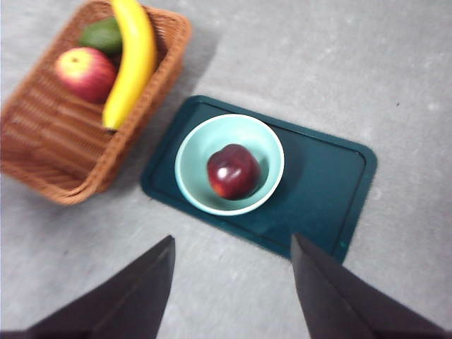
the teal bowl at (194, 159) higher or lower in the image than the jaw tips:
higher
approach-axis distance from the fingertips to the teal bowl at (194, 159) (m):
0.255
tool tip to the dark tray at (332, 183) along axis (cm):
24.1
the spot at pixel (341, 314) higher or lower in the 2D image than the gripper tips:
lower
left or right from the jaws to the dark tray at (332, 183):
right
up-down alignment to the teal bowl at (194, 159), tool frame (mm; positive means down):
55
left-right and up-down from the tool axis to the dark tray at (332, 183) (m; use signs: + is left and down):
[-0.119, 0.081]
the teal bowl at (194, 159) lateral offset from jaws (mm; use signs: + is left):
45
